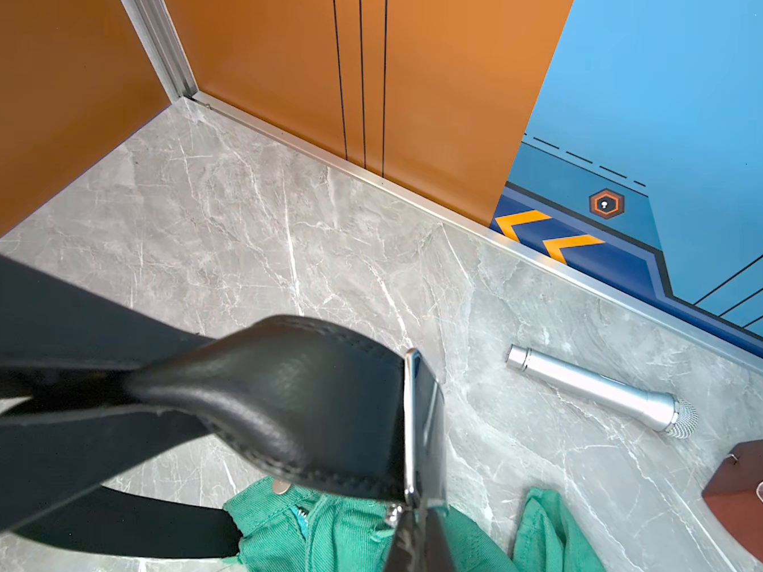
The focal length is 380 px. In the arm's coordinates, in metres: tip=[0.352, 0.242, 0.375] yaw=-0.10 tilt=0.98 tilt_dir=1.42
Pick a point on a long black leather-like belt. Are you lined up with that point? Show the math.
Long black leather-like belt: at (299, 393)
Where the gripper would land if lowered straight down: (391, 540)
Offset right in the picture ≈ -0.031 m
Offset up in the picture ≈ 0.025 m
Picture right, in the arm's axes = (cos(yaw), sin(yaw)) = (cos(-0.10), sin(-0.10)) = (0.995, -0.100)
Picture up, in the arm's axes = (-sin(yaw), cos(yaw)) = (0.100, 0.995)
Move = offset right · picture right + offset up · picture up = -0.031 · (0.995, -0.100) + 0.025 · (0.100, 0.995) = (-0.028, 0.028) m
New position = tip + move = (0.352, 0.242) + (-0.028, 0.028) = (0.324, 0.270) m
Length of the move = √((-0.028)² + 0.028²) = 0.040 m
Lined up (within 0.02 m)? 0.040 ≥ 0.02, so no
